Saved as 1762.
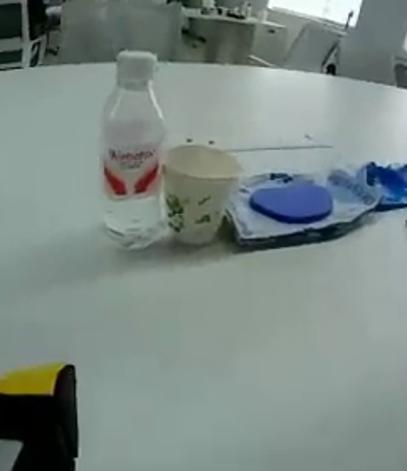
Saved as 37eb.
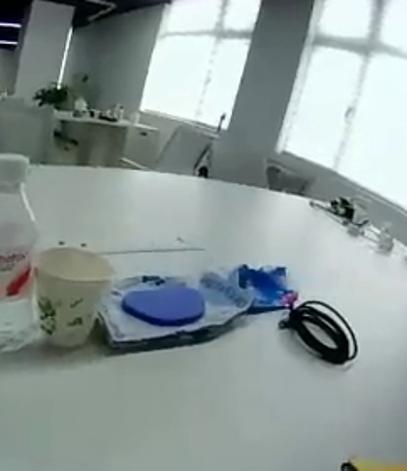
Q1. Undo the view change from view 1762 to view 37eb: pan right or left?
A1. left

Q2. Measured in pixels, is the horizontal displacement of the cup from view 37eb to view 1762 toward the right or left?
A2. right

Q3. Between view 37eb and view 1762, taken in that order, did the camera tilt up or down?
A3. down

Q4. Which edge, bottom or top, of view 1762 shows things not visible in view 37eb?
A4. bottom

